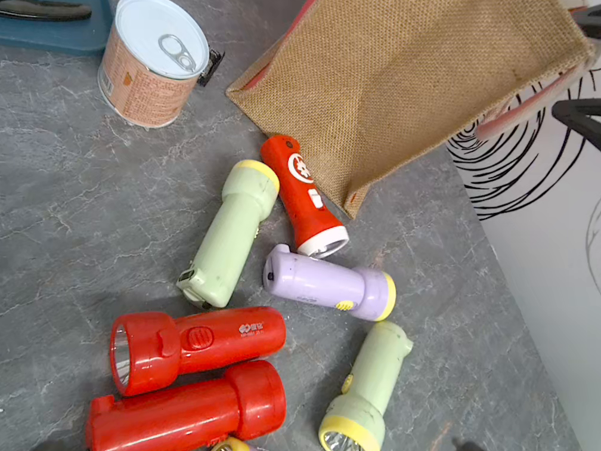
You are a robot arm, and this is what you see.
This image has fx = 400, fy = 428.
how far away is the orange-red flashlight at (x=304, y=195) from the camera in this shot About 36.9 centimeters
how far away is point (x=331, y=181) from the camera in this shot About 44.0 centimeters
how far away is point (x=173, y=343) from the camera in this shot About 23.4 centimeters
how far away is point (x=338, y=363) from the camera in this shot About 36.3 centimeters
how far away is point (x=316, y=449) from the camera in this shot About 31.8 centimeters
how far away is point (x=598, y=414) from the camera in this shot About 58.9 centimeters
